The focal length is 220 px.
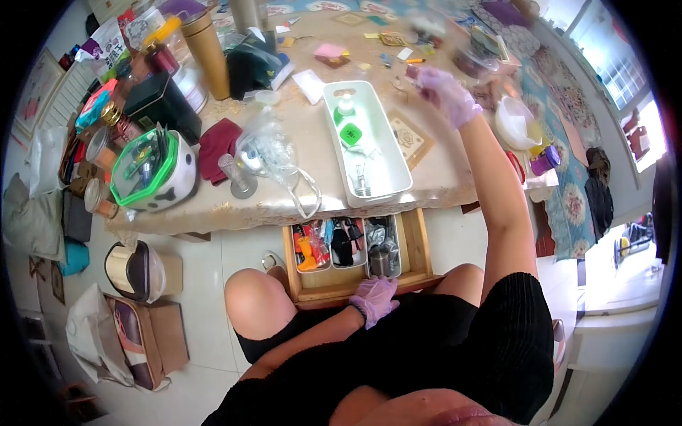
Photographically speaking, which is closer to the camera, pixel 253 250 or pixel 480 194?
pixel 480 194

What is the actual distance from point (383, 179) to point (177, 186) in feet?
1.179

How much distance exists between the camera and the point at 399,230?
68.7cm

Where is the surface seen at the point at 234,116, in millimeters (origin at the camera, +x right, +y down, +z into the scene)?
(-229, -201, 417)

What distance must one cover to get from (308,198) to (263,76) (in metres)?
0.298

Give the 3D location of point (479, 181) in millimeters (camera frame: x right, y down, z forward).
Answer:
(235, -43, 305)

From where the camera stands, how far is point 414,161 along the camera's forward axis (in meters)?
0.409

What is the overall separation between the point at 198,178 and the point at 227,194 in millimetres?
73

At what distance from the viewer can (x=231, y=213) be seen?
37.6 centimetres

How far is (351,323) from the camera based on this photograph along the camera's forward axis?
363 mm

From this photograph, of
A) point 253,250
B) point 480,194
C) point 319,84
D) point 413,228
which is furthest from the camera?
point 253,250

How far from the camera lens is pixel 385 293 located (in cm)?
42.5

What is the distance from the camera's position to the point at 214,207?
36.2cm

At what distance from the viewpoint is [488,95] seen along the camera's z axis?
17.83 inches

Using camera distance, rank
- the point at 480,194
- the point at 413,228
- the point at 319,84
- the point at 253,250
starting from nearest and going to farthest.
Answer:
the point at 480,194
the point at 319,84
the point at 413,228
the point at 253,250

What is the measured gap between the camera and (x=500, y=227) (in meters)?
0.275

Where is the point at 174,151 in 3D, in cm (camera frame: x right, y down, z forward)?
(-26.6, -9.1, 27.5)

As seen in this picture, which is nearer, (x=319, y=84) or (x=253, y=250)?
(x=319, y=84)

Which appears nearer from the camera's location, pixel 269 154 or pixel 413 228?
pixel 269 154

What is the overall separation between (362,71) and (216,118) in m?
0.374

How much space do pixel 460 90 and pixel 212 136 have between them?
19.16 inches

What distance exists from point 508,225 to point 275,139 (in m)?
0.408

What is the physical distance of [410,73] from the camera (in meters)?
0.336
